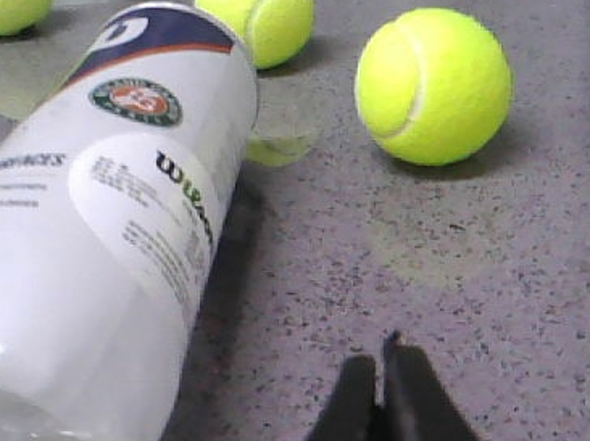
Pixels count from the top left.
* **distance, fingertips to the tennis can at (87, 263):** 9.7 cm
